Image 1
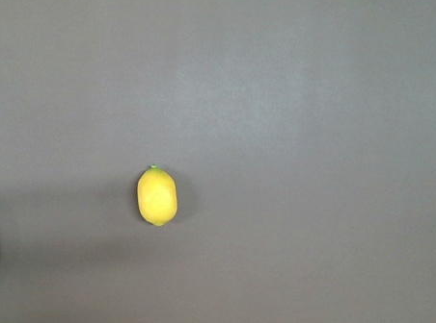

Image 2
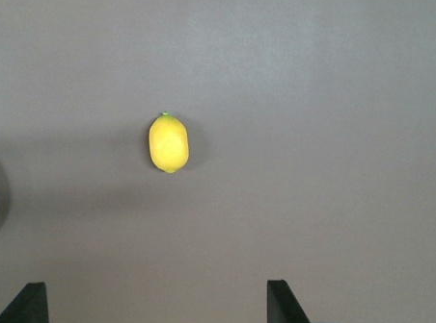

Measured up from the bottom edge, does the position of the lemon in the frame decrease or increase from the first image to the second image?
increase
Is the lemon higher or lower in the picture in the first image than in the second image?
lower
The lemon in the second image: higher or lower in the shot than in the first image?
higher
